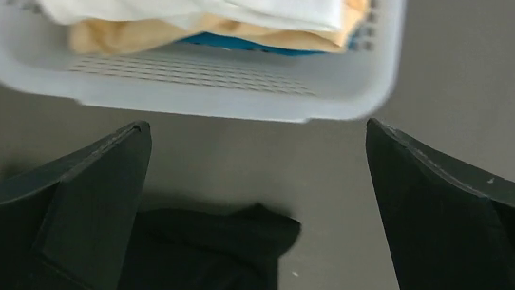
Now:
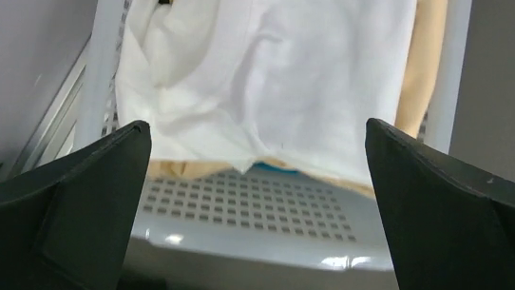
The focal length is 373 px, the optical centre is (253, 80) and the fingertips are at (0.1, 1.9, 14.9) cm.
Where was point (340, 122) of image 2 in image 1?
out of view
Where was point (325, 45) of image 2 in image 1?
out of view
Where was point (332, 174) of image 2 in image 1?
[285, 21]
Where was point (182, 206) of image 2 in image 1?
[118, 72]
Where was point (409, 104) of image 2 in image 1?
out of view
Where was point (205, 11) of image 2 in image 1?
out of view
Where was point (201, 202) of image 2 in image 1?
[140, 70]
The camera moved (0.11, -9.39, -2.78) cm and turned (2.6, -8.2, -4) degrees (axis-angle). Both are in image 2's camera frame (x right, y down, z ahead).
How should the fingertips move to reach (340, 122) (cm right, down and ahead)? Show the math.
Same point in image 1: out of view, so can't triangulate
Depth ~ 27.2 cm
Right of the camera = (x - centre x) * depth / focal length = (340 - 253) * 27.2 / 373 = 6.3 cm
Down from the camera = (y - centre y) * depth / focal length = (122 - 80) * 27.2 / 373 = 3.1 cm
Offset = (right, down, depth) - fingertips = (6.3, 3.1, 27.2) - (0.1, 1.9, 14.9) = (6.2, 1.2, 12.3) cm
Between the fingers? no
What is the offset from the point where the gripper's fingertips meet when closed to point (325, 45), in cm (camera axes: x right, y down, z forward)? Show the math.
Same point in image 1: out of view, so can't triangulate
Depth ~ 28.8 cm
Right of the camera = (x - centre x) * depth / focal length = (325 - 253) * 28.8 / 373 = 5.6 cm
Down from the camera = (y - centre y) * depth / focal length = (45 - 80) * 28.8 / 373 = -2.7 cm
Offset = (right, down, depth) - fingertips = (5.6, -2.7, 28.8) - (0.1, 1.9, 14.9) = (5.5, -4.6, 13.9) cm
Between the fingers? no
